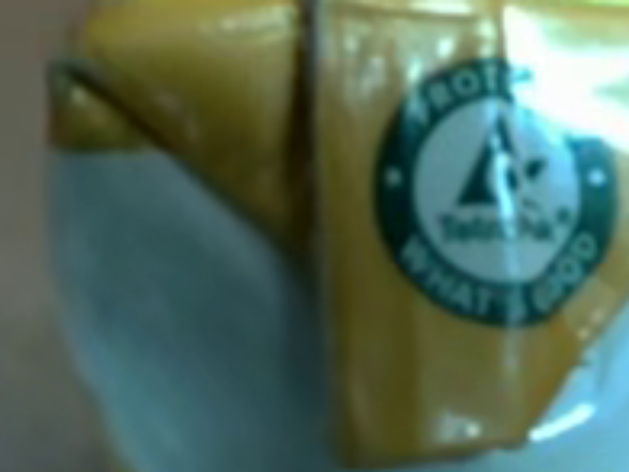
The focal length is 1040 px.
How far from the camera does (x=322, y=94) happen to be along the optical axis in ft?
0.178

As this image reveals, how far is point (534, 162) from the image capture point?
0.055 metres

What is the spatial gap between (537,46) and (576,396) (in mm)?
19

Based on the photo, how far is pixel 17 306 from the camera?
249 mm

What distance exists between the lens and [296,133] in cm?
5.5

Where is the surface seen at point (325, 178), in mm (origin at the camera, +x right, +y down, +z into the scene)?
(1, -3, 54)

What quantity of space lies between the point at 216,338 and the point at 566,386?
0.77 inches

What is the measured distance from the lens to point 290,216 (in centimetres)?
5.6

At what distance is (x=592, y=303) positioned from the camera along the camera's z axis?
56mm

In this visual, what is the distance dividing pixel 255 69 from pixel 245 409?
19 millimetres

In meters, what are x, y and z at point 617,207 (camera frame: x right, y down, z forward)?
(0.017, -0.002, 0.056)

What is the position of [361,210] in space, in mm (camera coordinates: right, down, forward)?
(3, -1, 54)

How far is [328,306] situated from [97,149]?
0.016 m

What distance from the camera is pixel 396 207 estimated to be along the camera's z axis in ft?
0.178

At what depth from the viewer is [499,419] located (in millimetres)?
56

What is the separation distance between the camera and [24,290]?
9.89 inches
